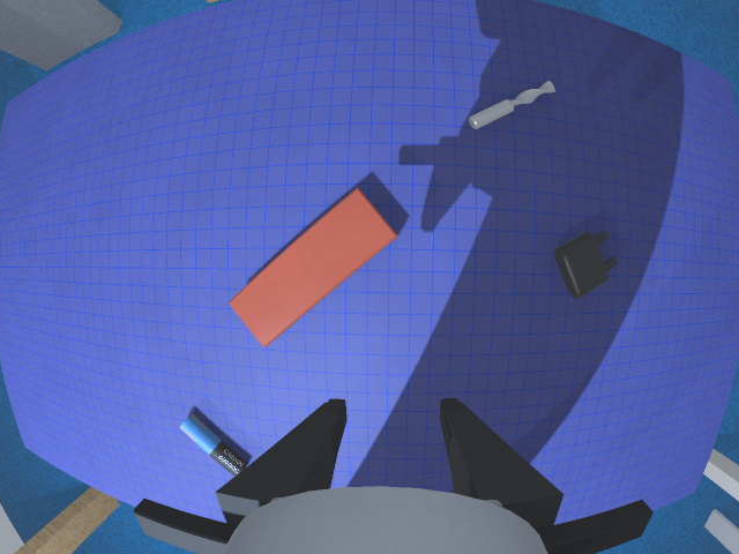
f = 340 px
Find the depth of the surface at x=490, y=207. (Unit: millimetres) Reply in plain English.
226 mm or so.

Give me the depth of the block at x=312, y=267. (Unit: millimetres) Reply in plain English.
The block at x=312, y=267 sits about 213 mm away.

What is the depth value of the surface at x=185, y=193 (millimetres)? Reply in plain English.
I'd say 242 mm.

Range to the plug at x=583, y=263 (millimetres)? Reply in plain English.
The camera is 208 mm from the plug at x=583, y=263.

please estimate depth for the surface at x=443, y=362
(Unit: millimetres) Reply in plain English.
Estimated at 238 mm.

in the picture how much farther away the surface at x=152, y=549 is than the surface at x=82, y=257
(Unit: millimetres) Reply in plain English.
1033 mm more distance.

